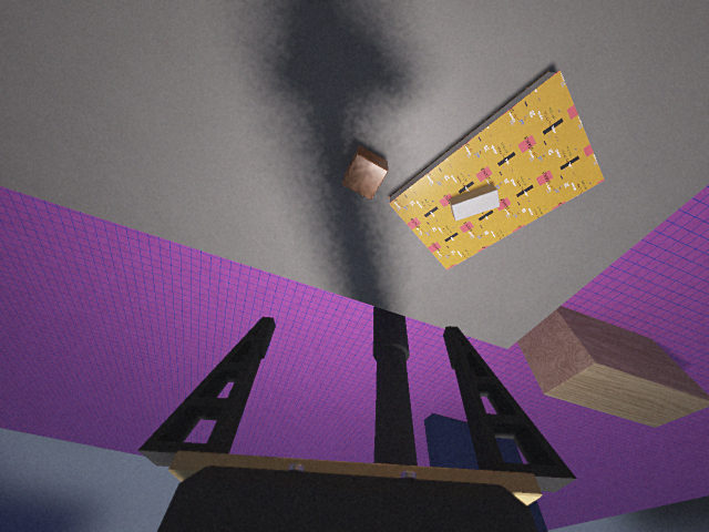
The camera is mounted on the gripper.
Question: How far back from the lens is the book seen at <510, 159>? Tell me briefly.
Answer: That's 36.6 centimetres.

Question: Which one is closer up, the block seen at <365, 173> or point <684, 402>? Tell me briefly.
Answer: The block seen at <365, 173> is closest.

Question: Please report the distance between the lens and point <73, 296>. Tell me briefly.
Answer: 163.1 centimetres.

Question: What's nearer the camera in this picture, point <565, 326> or point <188, 232>? Tell me briefly.
Answer: The closer one is point <188, 232>.

Question: From the camera, how far is point <290, 34>? Tell me briefly.
Answer: Around 32.4 centimetres.

Question: Looking at this photo, what's the depth of point <317, 317>? Tell me briefly.
Answer: 159.4 centimetres from the camera.

Question: Is point <60, 44> more than 10 centimetres from where the picture was taken?
Answer: yes

